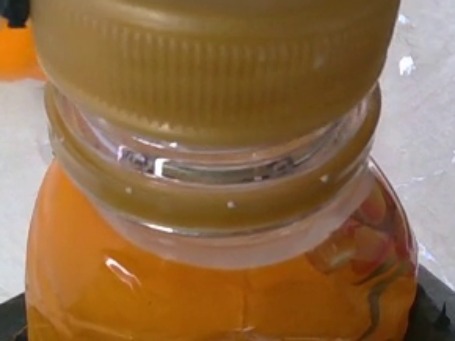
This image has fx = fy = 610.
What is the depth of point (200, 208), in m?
0.067
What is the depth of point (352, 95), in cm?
6.1
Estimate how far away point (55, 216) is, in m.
0.081
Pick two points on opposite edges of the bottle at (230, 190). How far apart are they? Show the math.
True size ≈ 5.2 cm
Edge pixels: (40, 190), (391, 190)
Size in pixels = 391 − 40 = 351 px
